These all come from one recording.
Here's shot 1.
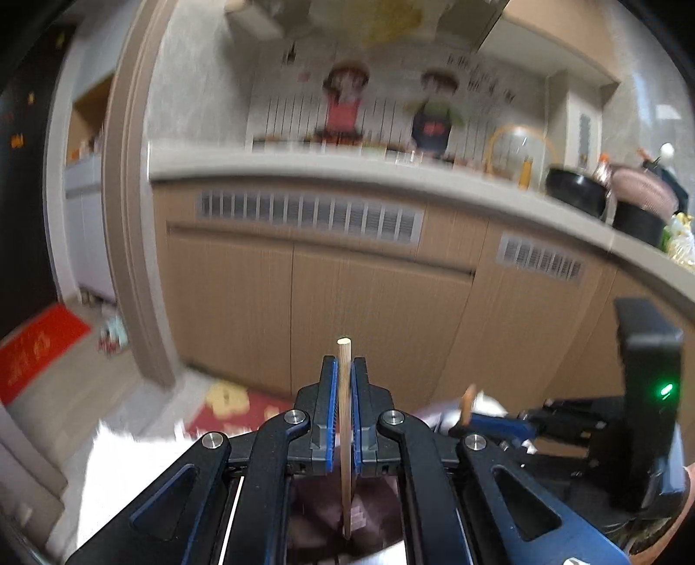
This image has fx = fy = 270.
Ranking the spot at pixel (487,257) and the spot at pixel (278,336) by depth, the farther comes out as the spot at pixel (278,336).
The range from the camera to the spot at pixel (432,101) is 87 cm.
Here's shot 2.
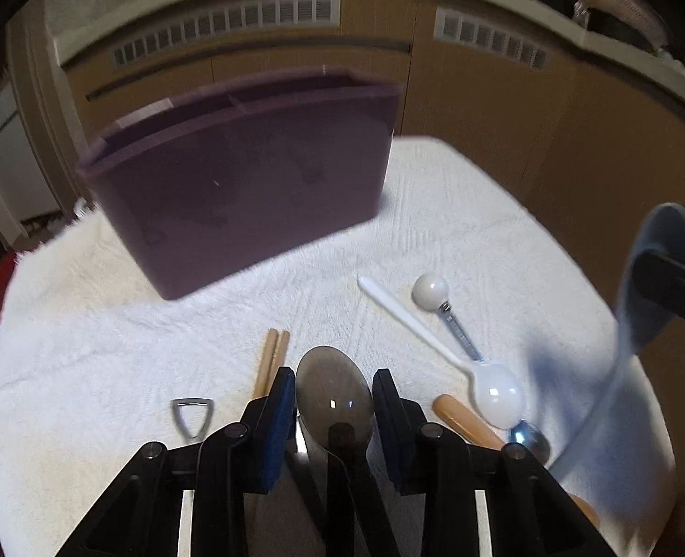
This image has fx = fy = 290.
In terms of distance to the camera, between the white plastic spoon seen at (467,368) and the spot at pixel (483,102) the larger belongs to the spot at pixel (483,102).
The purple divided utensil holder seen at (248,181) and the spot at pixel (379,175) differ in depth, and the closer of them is the purple divided utensil holder seen at (248,181).
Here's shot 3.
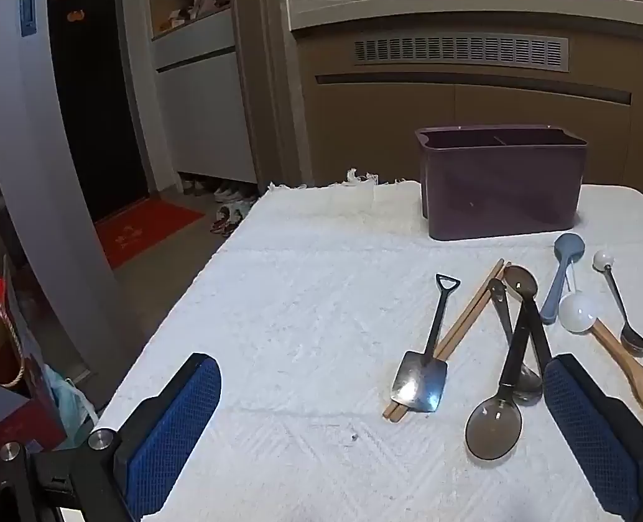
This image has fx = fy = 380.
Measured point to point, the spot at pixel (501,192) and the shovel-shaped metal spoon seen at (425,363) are 22 cm apart.
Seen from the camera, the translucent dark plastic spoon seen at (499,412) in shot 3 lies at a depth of 20 cm.
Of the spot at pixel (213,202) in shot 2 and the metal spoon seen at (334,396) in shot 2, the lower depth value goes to the metal spoon seen at (334,396) in shot 2.
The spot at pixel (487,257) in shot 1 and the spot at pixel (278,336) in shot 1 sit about 60 cm from each other.
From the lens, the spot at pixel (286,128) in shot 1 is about 102 cm away.
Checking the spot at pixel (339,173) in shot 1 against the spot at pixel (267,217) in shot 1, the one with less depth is the spot at pixel (339,173) in shot 1.
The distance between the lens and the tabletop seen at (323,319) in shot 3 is 32 cm.
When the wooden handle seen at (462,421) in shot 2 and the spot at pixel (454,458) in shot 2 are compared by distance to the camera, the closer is the spot at pixel (454,458) in shot 2.
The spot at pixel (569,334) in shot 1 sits 59 cm from the camera.
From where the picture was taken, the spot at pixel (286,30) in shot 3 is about 102 cm away.
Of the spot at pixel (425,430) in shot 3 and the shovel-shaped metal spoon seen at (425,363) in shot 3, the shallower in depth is the spot at pixel (425,430) in shot 3.
